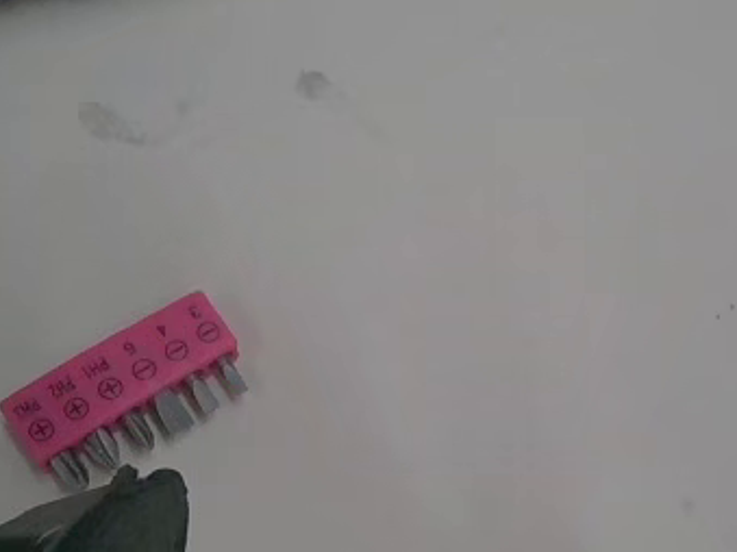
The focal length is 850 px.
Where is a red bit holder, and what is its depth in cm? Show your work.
Location: (157, 366)
Opposite edges: (26, 451), (233, 335)
Size in pixels = sqrt((233 - 26)^2 + (451 - 335)^2) = 237 px
Physical size: about 4.4 cm
Distance = focal length * physical size / size in pixels = 850 * 4.4 / 237 = 15.8 cm
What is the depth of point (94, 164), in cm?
19.2
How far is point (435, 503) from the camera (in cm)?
17.2
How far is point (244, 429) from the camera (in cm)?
17.3
